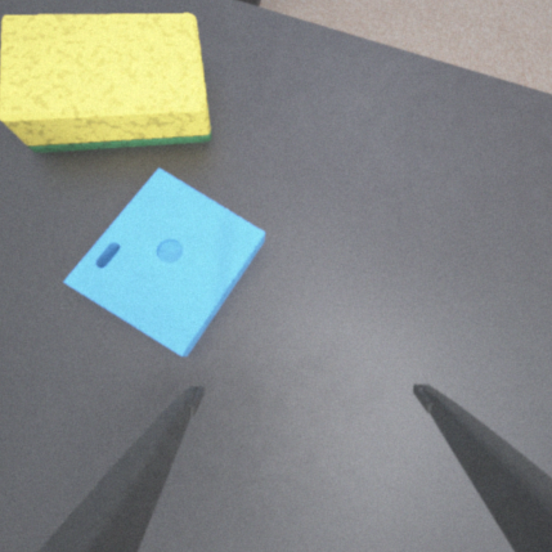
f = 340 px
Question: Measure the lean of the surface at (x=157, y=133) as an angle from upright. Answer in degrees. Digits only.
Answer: 2

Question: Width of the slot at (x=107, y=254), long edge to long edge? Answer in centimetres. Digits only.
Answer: 0.6

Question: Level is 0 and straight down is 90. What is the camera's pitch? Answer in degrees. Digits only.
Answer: 75

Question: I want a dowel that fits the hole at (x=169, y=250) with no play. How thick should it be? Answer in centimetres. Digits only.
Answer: 1.4

